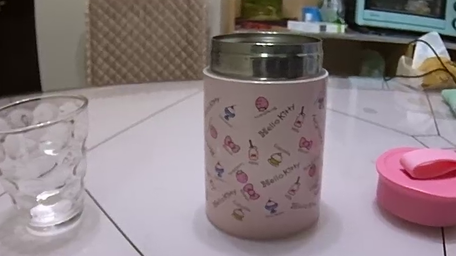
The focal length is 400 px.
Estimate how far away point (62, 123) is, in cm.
22.5
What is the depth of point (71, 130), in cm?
23.4
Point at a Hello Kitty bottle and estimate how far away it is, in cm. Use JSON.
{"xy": [265, 80], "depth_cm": 22.2}
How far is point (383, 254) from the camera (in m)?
0.251
